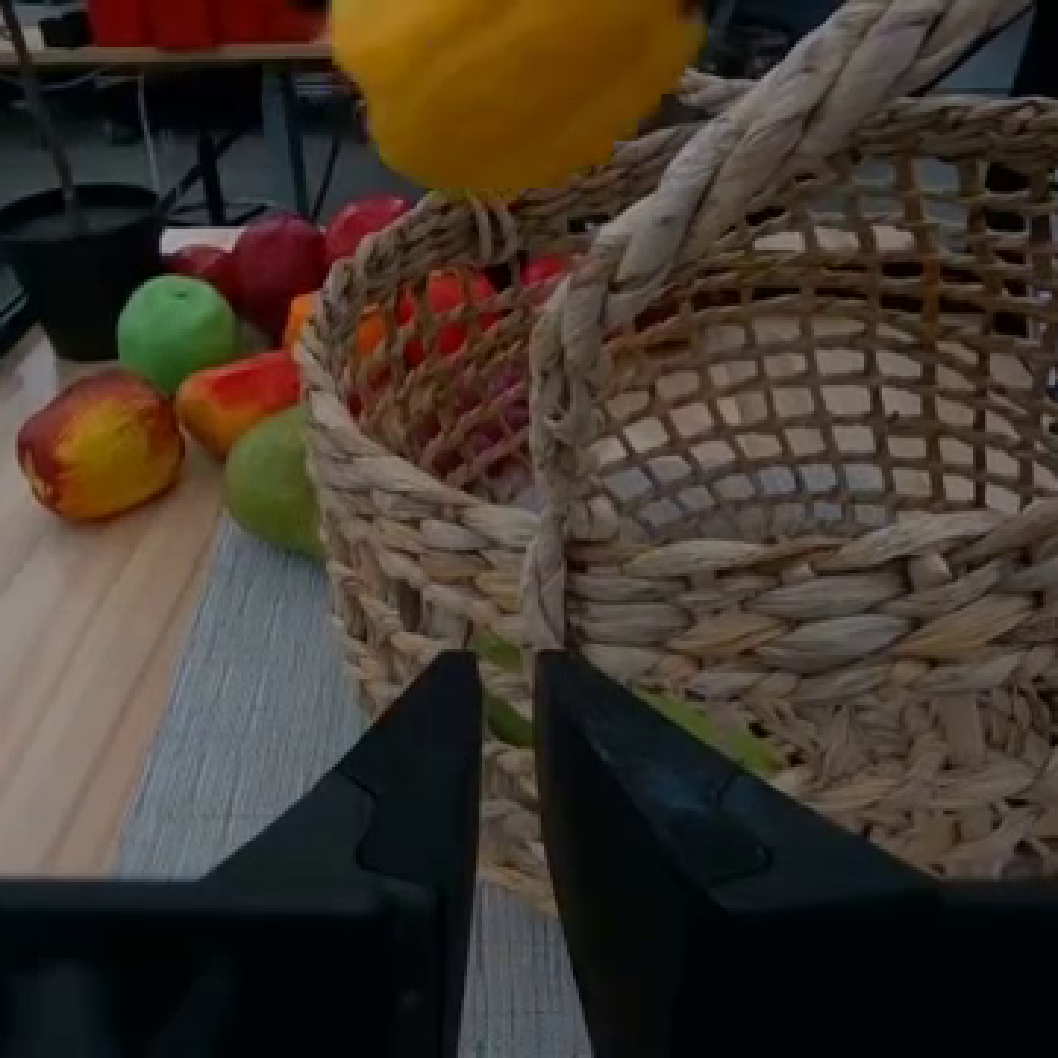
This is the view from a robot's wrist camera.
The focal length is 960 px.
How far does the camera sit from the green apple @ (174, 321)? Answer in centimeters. 60.8 centimeters
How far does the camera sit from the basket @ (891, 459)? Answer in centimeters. 41.2 centimeters
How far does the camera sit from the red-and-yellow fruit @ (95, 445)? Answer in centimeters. 51.2 centimeters
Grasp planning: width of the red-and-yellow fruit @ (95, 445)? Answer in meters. 0.086 meters
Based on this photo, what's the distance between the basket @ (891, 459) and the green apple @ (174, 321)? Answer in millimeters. 427 millimeters
